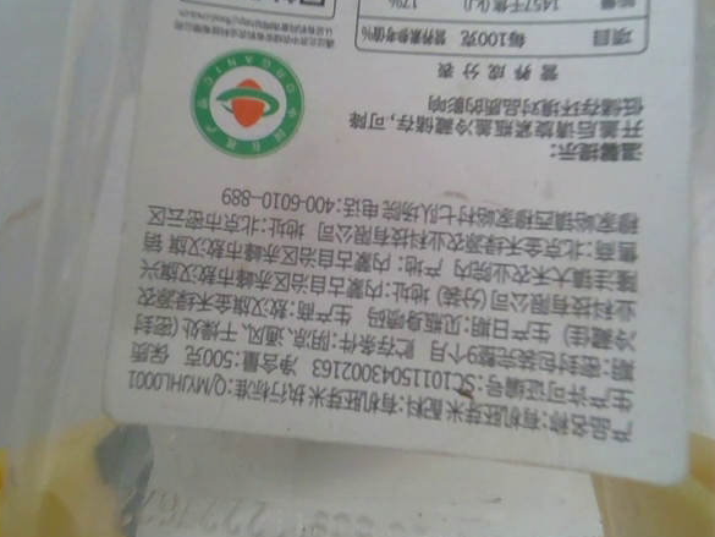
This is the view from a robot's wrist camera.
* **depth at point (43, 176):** 16.2 cm.
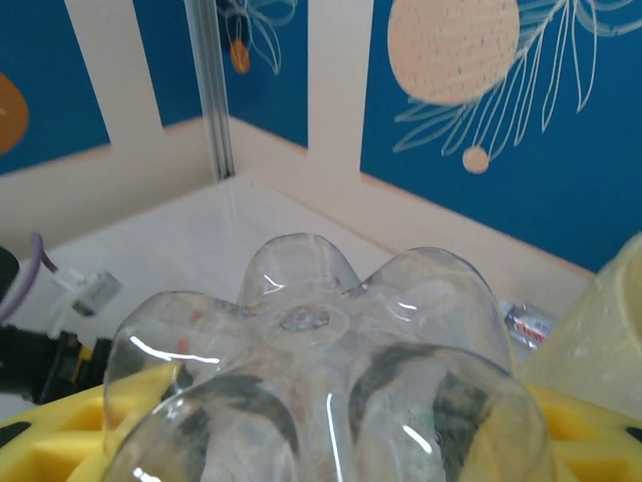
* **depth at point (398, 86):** 55.1 cm.
